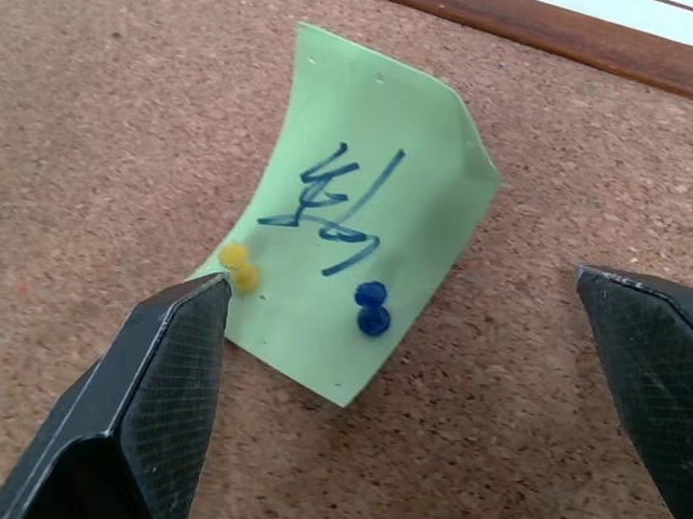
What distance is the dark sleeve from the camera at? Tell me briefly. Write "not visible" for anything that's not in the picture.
not visible
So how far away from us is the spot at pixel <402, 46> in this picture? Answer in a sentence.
Seen from the camera, the spot at pixel <402, 46> lies at a depth of 15.4 centimetres.
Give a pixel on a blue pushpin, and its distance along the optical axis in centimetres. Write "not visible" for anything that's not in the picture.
<369, 313>, 10.9 centimetres
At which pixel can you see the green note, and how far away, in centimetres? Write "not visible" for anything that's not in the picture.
<364, 233>, 12.1 centimetres
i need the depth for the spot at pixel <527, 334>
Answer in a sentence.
By my estimate, the spot at pixel <527, 334> is 10.8 centimetres from the camera.
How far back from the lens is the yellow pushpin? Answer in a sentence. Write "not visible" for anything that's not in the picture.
The distance from the camera to the yellow pushpin is 11.4 centimetres.
